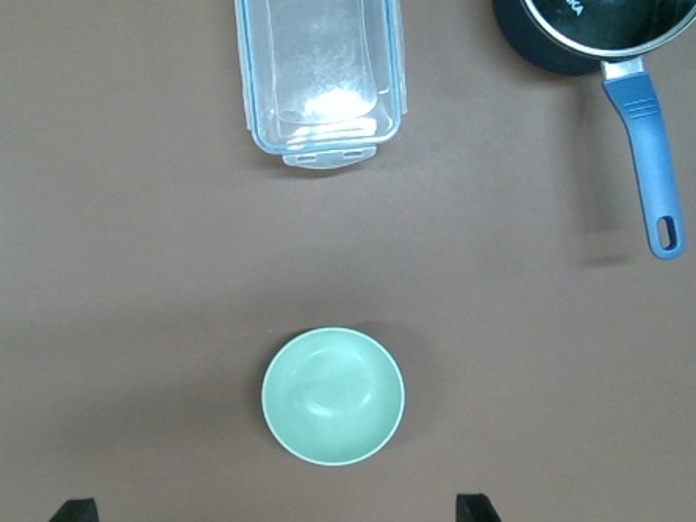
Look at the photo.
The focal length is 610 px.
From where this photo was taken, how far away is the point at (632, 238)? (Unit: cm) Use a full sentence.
The point at (632, 238) appears at a camera distance of 62.0 cm.
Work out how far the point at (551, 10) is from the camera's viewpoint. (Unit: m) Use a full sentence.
Along the camera's viewing axis, the point at (551, 10) is 0.538 m out.
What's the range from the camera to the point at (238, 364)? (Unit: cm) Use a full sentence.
The point at (238, 364) appears at a camera distance of 61.3 cm.
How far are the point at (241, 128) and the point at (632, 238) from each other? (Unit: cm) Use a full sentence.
The actual distance between the point at (241, 128) and the point at (632, 238) is close to 40.5 cm.
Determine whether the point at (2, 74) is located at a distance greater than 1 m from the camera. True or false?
False
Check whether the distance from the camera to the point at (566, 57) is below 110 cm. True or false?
True
